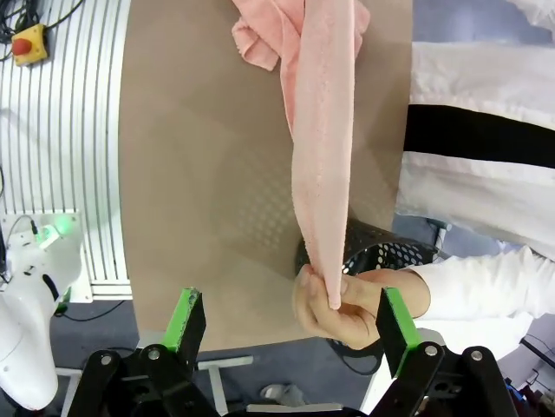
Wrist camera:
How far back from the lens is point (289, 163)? 0.603 meters
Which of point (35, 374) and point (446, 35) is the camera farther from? Point (446, 35)
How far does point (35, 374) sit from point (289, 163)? 0.606 meters
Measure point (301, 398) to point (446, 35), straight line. 2.538 meters
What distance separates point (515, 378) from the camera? 3.042 meters
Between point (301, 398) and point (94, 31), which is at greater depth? Point (301, 398)
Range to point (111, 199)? 0.651 meters
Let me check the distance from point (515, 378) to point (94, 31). 5.272 meters
